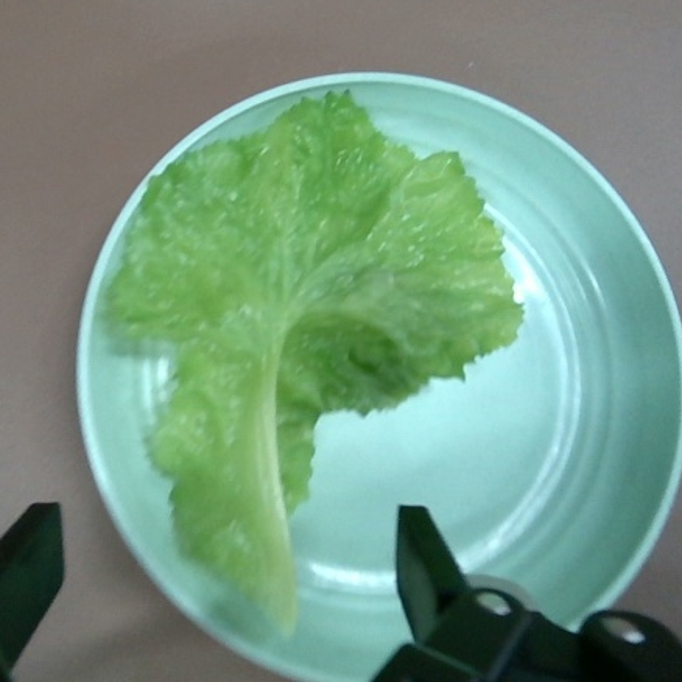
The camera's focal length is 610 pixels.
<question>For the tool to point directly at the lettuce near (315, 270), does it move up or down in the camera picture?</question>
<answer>Up.</answer>
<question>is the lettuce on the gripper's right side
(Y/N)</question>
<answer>Y.</answer>
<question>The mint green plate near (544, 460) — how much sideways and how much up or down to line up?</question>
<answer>10.8 centimeters to the right, 0.7 centimeters up.</answer>
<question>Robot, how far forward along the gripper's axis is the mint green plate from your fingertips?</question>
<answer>4.8 centimeters.</answer>
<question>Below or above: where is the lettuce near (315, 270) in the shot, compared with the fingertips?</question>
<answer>Above.</answer>
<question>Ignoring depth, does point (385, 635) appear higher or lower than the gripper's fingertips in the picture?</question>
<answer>Lower.</answer>
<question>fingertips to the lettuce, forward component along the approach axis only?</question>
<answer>3.7 centimeters.</answer>
